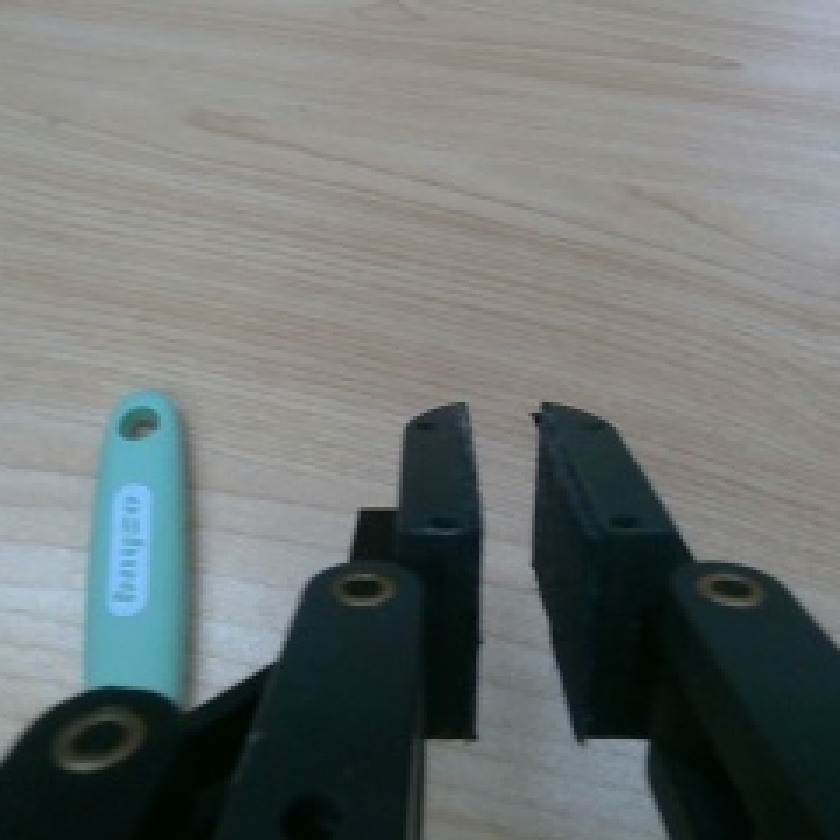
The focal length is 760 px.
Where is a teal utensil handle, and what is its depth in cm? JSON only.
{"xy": [138, 530], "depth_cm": 13.7}
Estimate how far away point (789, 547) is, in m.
0.145
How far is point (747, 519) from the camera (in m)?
0.148
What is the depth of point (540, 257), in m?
0.179
